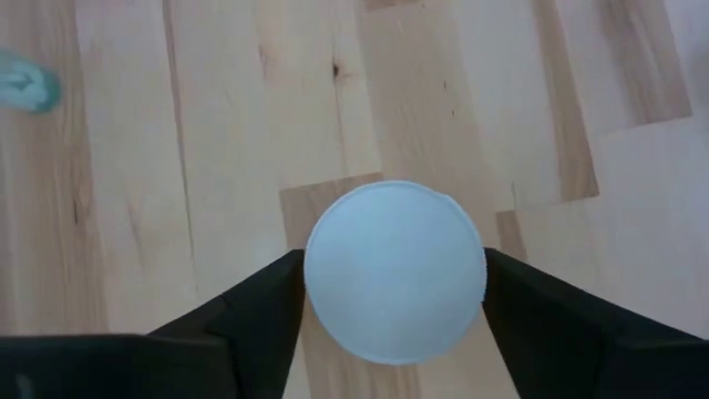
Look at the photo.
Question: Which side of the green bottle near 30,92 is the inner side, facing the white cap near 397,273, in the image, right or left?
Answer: right

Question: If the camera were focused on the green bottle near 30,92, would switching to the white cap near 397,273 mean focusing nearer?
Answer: yes

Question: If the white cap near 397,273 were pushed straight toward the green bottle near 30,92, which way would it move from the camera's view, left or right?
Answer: left

